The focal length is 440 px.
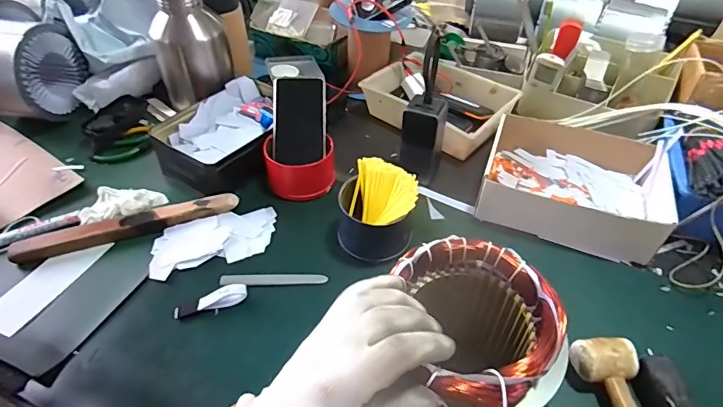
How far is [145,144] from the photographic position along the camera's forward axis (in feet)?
2.493

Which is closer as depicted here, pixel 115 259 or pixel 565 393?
pixel 565 393

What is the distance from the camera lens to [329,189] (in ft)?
2.271

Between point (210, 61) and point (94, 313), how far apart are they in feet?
1.442

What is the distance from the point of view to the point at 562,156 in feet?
2.300

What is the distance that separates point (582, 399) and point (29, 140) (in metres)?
0.942

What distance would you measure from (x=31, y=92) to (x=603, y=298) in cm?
92.3

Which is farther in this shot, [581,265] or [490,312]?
[581,265]

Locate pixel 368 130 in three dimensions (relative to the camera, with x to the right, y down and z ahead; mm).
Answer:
(14, -134, 814)

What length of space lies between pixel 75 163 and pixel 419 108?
22.08 inches

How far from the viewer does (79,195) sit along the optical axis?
0.671m

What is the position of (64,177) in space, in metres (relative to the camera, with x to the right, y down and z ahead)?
(-0.459, -0.039, 0.704)

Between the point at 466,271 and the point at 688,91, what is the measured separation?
1.950 ft

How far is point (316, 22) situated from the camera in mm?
963

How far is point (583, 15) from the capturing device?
0.850 meters

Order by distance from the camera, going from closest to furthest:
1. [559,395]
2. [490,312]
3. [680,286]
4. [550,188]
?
[490,312] < [559,395] < [680,286] < [550,188]

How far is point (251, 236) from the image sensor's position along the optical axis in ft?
2.016

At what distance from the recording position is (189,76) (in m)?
0.768

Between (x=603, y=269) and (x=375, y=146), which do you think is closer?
(x=603, y=269)

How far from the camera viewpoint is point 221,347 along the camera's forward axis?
486mm

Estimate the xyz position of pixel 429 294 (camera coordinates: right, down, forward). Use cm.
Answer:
(6.2, 8.2, 39.9)

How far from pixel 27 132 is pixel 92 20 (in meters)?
0.238

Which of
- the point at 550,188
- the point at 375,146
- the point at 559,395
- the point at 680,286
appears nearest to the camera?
the point at 559,395
